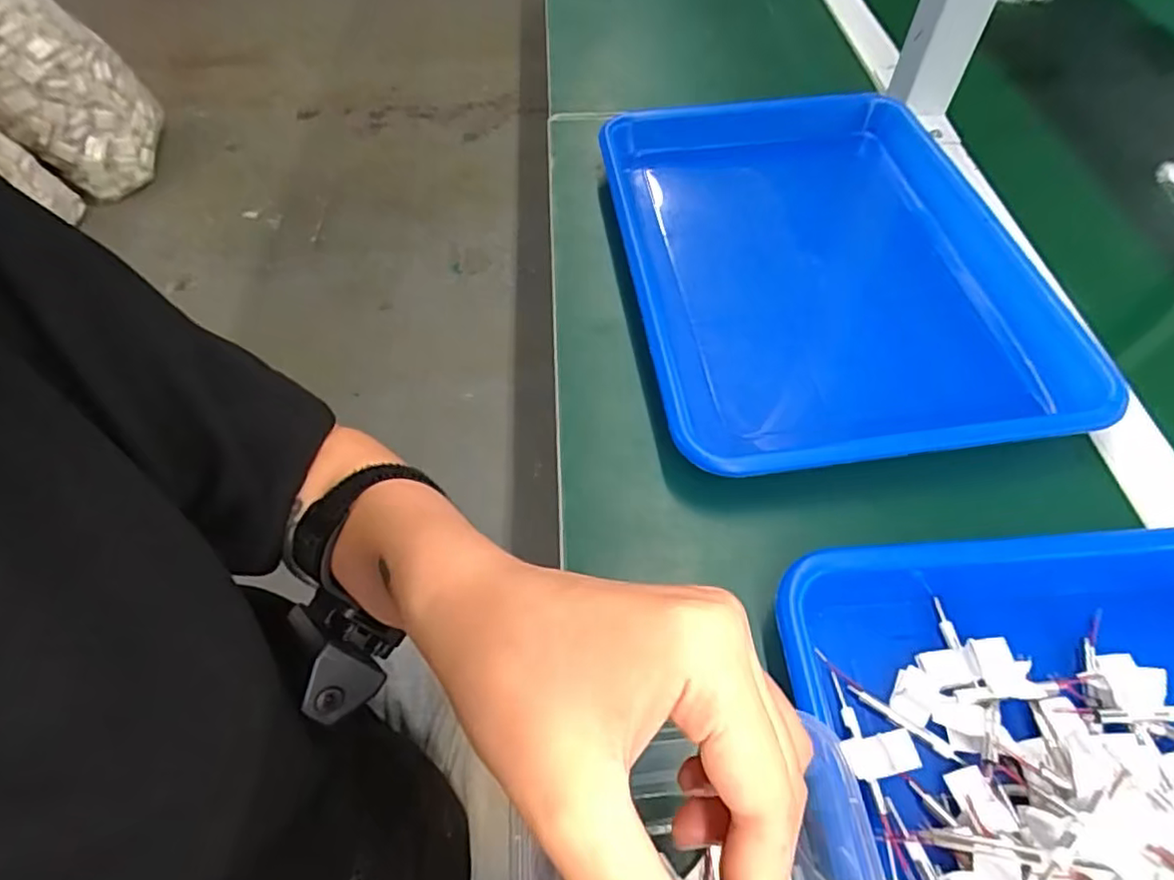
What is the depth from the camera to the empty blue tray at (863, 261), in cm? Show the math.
Opposite edges: (650, 360), (1112, 360)
Actual size parallel to the image plane: about 30.7 cm
Apparent size = 1112 - 650 = 462 px
Focal length: about 640 px
Distance = focal length * actual size / apparent size = 640 * 30.7 / 462 = 42.5 cm
